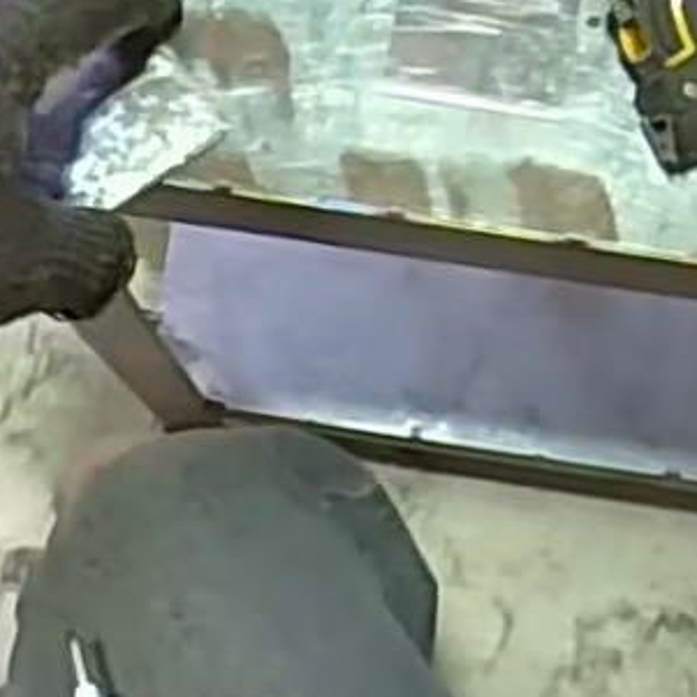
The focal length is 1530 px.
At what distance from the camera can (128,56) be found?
1.529 ft

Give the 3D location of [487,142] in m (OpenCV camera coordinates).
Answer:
(0.042, -0.063, 0.461)

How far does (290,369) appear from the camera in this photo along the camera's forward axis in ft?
2.822

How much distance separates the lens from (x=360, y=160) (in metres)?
0.461

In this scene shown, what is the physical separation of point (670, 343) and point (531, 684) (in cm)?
23.8

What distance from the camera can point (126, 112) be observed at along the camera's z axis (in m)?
0.462

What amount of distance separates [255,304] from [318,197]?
404mm

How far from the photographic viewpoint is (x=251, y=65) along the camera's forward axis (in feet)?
1.539

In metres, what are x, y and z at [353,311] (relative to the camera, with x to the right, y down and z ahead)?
(0.003, -0.021, 0.851)

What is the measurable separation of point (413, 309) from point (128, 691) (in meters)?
0.427

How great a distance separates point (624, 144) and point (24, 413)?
61.9 centimetres

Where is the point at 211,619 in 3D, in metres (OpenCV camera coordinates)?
(-0.039, 0.077, 0.447)

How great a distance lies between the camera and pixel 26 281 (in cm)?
39.3

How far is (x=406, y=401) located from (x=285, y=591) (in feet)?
1.300

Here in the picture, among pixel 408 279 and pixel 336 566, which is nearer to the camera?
pixel 336 566

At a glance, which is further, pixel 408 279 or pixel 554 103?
pixel 408 279

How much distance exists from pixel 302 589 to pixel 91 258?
0.374ft

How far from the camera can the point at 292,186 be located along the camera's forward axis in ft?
1.505

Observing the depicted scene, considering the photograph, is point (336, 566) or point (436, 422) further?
point (436, 422)

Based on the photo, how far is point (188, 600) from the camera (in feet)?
1.481

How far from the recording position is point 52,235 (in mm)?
409
